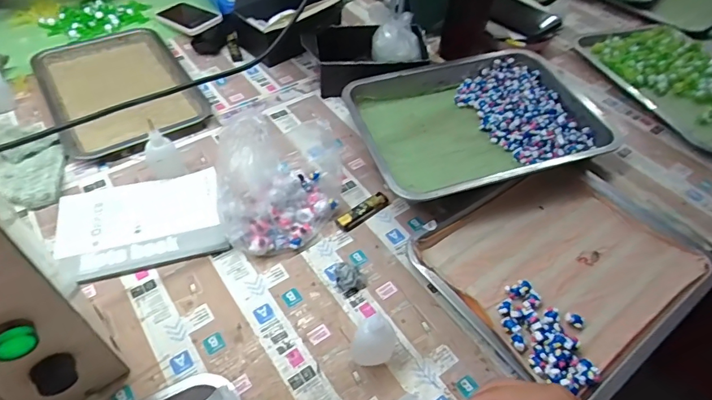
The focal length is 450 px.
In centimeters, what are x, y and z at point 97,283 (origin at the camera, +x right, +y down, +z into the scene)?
(-29.4, 9.5, 50.6)

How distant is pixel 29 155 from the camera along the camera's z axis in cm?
61.7

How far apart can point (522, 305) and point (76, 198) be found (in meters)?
0.57

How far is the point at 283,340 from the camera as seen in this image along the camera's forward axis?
1.573ft

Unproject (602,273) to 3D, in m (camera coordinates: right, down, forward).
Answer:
(0.297, 0.088, 0.536)

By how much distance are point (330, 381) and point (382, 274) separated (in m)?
0.14

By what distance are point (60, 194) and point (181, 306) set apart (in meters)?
0.24

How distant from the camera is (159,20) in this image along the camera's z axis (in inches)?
33.42

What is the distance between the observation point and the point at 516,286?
512mm

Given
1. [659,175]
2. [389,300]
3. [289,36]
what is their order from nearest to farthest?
[389,300], [659,175], [289,36]

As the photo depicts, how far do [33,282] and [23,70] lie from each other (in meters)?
0.62

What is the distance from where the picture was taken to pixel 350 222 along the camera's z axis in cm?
57.4

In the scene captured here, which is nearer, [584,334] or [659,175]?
[584,334]

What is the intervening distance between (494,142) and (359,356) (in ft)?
1.17

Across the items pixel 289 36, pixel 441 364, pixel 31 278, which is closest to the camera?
pixel 31 278

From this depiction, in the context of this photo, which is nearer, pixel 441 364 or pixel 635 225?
pixel 441 364

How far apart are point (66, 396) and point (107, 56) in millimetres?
589

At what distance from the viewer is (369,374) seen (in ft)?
1.51

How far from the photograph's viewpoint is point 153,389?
1.436 ft

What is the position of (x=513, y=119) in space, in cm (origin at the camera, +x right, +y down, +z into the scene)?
(22.3, -11.4, 62.9)

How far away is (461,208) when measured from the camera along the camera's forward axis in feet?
1.93

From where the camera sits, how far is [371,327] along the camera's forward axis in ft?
1.39

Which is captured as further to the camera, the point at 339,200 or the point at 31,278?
the point at 339,200
